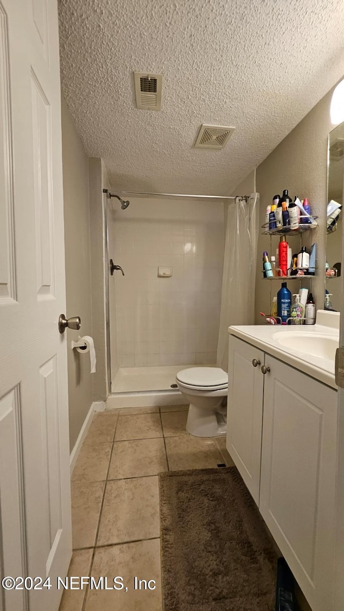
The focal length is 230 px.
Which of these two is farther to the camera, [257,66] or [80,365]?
[80,365]

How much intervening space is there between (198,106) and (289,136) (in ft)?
2.25

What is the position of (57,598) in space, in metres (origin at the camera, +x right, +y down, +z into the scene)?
(-0.35, 0.91, 0.72)

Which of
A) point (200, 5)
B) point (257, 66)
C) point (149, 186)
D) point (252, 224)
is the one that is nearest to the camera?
point (200, 5)

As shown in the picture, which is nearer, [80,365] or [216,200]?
[80,365]

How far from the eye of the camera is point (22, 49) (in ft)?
1.68

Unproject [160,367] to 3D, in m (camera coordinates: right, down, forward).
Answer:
(-0.14, 0.75, 2.81)

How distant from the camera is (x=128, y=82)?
1.17 m

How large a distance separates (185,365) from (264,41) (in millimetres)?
2664

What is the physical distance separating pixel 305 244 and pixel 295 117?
0.78 meters

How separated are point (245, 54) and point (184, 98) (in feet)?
1.15

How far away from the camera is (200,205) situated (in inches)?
110

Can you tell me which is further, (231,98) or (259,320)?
(259,320)

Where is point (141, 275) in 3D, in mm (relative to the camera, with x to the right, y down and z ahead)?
(-368, -355, 2764)

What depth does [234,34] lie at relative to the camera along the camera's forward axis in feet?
3.15

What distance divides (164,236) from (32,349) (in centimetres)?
241

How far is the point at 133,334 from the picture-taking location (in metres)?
2.80

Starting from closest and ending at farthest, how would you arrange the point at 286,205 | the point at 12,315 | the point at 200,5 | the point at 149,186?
the point at 12,315 → the point at 200,5 → the point at 286,205 → the point at 149,186

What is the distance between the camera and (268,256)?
1.85 meters

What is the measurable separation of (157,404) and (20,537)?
170 cm

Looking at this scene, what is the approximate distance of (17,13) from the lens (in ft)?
1.62

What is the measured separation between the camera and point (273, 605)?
0.76 metres

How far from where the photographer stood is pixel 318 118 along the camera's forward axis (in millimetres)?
1310
